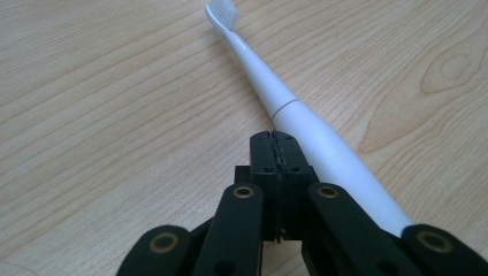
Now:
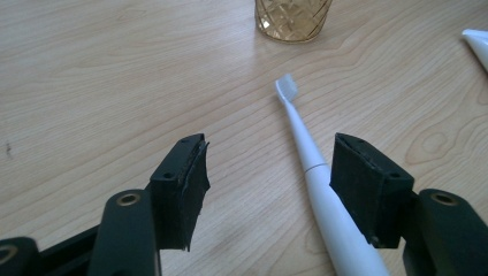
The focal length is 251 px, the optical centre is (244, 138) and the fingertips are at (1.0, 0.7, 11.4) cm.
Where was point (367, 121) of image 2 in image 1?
[371, 44]
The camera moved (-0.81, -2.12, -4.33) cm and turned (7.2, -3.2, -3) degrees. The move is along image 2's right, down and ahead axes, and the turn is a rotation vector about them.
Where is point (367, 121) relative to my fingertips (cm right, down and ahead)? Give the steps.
In image 1: (371, 44)
Lens distortion: small
With the camera's turn undone = (371, 44) rotated by (-7.2, 3.2, 3) degrees = (388, 83)
Disparity in y = 83 - 121 = -38 px
Pixels from centre = 83 - 138 = -55 px
Depth = (focal length * move down - pixels from centre * move ahead) / disparity = (251 * (-2.12) - (-55) * (-4.33)) / (-38) = (-532.12 - 238.15) / (-38) = -770.27 / (-38) = 20.3 cm
Right of the camera ~ 10.1 cm
Down from the camera ~ -1.4 cm
Offset = (right, down, depth) - fingertips = (10.1, -1.4, 20.3) - (1.0, 0.7, 11.4) = (9.1, -2.1, 8.9) cm
Between the fingers? no
